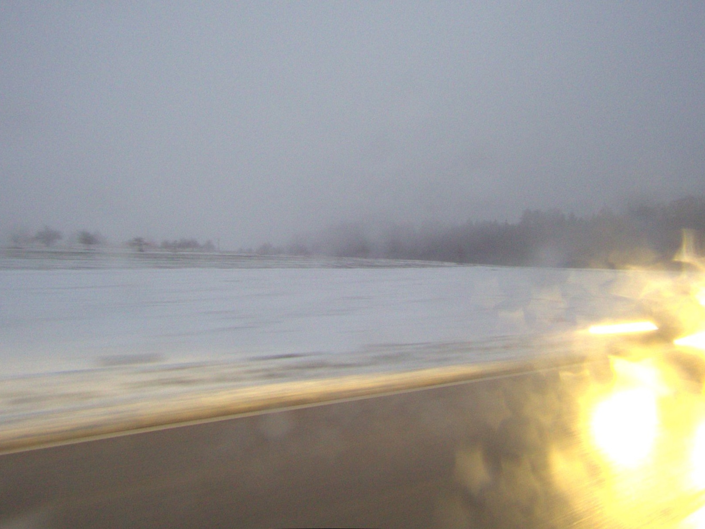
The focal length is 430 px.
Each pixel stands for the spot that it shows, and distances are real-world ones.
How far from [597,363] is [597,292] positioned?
1668 cm

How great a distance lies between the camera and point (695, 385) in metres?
7.67

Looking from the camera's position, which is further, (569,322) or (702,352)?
(569,322)

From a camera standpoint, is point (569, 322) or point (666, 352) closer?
point (666, 352)

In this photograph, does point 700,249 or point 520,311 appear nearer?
point 700,249

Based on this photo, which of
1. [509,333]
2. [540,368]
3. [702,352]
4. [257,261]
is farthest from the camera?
[257,261]

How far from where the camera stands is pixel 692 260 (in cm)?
787

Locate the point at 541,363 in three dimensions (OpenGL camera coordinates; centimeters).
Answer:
(323, -163, -762)

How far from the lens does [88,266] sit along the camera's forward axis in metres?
26.0

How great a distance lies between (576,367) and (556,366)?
322 mm

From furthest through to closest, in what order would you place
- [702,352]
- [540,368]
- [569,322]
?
[569,322]
[702,352]
[540,368]

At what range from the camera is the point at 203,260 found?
40218mm

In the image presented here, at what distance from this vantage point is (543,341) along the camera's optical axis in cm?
1161

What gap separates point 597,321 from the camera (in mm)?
14741

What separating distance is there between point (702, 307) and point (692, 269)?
25.8 inches

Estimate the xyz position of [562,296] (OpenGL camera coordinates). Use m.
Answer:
(9.25, -1.38, -19.66)

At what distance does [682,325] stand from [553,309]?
812 centimetres

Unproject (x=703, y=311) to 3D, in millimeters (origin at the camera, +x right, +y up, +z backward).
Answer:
(5970, -762, -7718)

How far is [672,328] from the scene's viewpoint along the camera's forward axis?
8.01 m

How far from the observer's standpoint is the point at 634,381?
820 cm

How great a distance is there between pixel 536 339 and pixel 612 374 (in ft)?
16.7

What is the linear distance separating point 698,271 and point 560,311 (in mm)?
7867

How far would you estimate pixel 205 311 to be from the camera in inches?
446
